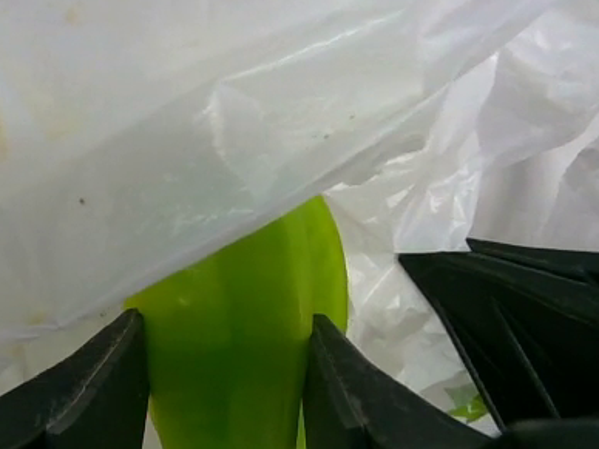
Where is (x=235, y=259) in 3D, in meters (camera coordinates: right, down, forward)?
(-0.014, 0.008, 0.130)

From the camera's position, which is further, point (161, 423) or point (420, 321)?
point (420, 321)

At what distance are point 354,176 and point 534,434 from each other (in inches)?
7.93

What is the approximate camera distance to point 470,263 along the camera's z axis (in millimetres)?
218

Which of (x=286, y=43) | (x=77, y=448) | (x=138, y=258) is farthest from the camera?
(x=286, y=43)

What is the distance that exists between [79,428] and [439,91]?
0.698ft

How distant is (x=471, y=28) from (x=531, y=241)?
113 mm

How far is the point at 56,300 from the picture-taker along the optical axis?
0.197 metres

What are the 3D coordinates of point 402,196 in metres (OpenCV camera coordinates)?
(0.040, -0.011, 0.240)

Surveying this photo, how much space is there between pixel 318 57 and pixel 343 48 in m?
0.012

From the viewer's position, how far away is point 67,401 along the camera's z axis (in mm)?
85

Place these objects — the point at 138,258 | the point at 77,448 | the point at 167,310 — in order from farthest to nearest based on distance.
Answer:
the point at 138,258
the point at 167,310
the point at 77,448

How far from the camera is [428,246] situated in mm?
237

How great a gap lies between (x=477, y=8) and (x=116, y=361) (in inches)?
9.49

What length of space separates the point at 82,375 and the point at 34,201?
121mm

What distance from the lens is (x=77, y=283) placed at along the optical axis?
0.196m

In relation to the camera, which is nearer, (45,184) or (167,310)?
(167,310)

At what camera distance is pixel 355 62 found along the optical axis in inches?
9.83

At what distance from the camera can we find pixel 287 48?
0.244 metres

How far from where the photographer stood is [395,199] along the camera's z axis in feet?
0.784

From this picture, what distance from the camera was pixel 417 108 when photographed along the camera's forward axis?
24.8cm

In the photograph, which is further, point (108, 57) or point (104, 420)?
point (108, 57)

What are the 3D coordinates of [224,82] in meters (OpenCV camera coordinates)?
(-0.028, -0.053, 0.229)
